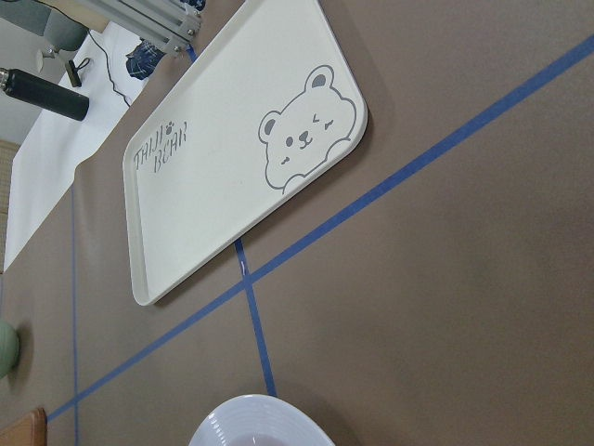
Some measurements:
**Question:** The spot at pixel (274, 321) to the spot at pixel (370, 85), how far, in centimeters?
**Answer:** Close to 22.4 cm.

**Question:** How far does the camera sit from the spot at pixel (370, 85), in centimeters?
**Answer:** Maybe 36.6 cm.

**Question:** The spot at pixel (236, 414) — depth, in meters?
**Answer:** Roughly 0.348 m from the viewpoint.

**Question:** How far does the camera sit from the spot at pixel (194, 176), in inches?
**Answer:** Estimated at 20.6 in.

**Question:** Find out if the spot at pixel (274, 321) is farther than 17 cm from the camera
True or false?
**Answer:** true

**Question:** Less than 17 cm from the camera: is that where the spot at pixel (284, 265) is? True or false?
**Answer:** false

